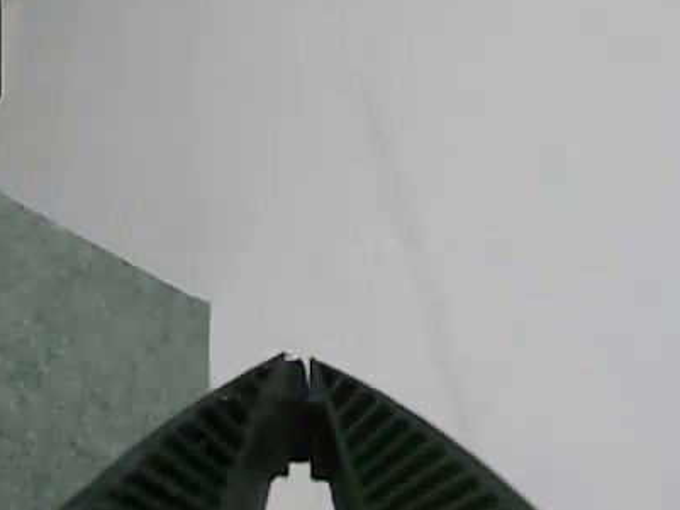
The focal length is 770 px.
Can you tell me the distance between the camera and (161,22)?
1.591 ft

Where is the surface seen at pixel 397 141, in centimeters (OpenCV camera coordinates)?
(2.7, -5.4, 36.3)

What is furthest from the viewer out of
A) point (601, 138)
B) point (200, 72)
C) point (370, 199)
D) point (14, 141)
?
point (14, 141)

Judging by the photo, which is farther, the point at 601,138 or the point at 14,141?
the point at 14,141

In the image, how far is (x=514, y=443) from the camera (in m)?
0.289

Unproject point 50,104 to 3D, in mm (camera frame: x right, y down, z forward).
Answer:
(-194, -101, 518)

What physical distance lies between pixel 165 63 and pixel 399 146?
0.608 feet

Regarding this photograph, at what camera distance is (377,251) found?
34.9 centimetres

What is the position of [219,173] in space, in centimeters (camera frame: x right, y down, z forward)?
(-6.5, -4.4, 41.7)

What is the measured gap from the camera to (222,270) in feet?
1.291

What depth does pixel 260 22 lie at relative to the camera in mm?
439

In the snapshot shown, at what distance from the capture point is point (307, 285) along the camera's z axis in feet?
1.190

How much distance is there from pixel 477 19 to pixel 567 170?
0.312ft

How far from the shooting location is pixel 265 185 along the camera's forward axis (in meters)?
0.398

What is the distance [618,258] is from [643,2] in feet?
0.370

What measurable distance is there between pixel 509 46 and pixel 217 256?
0.177 meters

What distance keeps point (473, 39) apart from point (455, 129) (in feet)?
0.153

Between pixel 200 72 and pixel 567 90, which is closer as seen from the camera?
pixel 567 90

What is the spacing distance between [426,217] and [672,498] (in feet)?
0.486

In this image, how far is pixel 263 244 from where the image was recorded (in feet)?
1.264

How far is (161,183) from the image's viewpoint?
438 millimetres

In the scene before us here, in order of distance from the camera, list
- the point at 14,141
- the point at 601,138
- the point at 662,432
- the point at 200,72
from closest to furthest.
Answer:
the point at 662,432 → the point at 601,138 → the point at 200,72 → the point at 14,141

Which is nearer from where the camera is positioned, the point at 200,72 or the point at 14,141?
the point at 200,72
